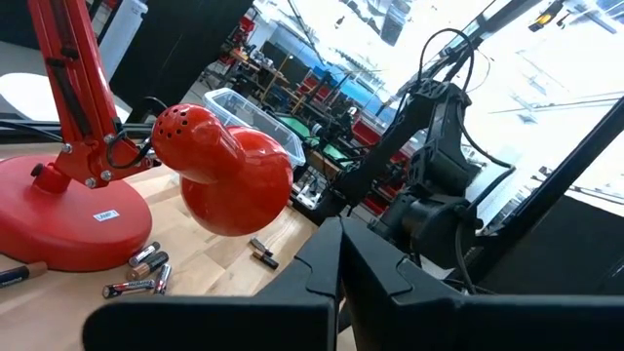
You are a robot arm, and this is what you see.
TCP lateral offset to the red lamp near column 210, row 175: left by 0.10 metres
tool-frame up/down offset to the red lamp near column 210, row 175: down by 0.03 metres
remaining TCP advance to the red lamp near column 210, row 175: 0.15 metres
